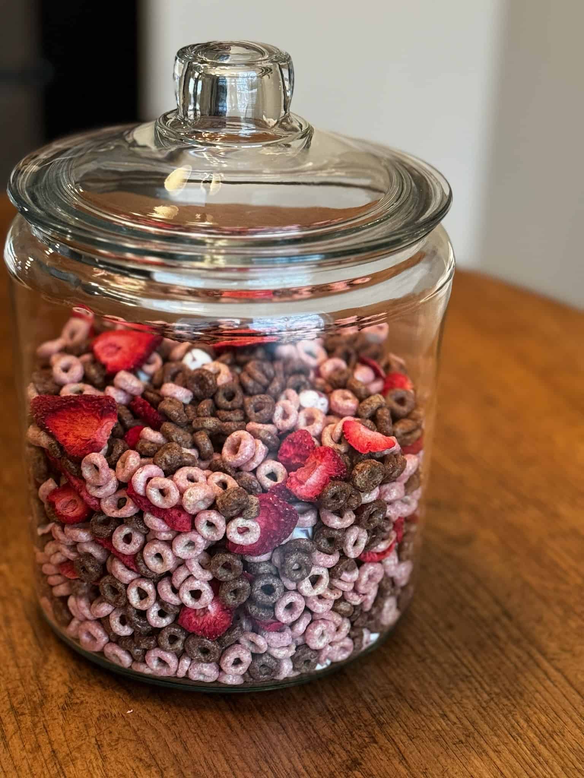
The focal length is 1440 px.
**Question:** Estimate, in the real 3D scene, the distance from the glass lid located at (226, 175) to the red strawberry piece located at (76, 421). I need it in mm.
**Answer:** 100 millimetres

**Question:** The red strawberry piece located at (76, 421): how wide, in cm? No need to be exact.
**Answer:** 3 centimetres

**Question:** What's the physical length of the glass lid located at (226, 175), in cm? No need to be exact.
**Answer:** 15 centimetres

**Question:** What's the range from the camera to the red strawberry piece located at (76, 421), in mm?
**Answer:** 502 millimetres

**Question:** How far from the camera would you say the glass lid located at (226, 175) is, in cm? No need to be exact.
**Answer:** 50 centimetres

